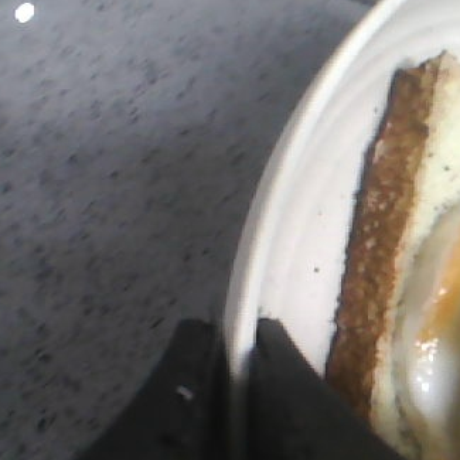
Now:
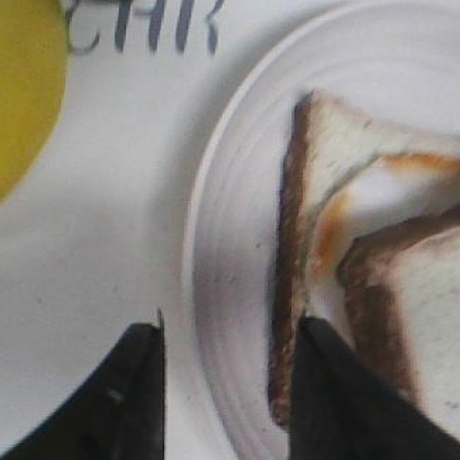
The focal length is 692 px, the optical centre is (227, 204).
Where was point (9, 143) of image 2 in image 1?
out of view
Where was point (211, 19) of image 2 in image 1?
out of view
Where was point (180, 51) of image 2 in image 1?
out of view
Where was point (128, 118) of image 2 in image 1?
out of view
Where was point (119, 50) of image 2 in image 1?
out of view
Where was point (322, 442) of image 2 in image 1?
on the gripper
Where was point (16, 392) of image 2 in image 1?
out of view
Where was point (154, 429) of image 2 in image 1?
on the gripper
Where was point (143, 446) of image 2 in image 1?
on the gripper
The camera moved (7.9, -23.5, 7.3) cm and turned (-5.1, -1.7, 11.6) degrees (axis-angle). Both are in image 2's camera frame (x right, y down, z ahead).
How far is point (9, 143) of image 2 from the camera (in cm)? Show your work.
Match in image 1: out of view, so can't triangulate
Estimated depth: about 15.4 cm
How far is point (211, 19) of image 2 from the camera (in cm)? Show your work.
Match in image 1: out of view, so can't triangulate
Estimated depth: about 23.4 cm
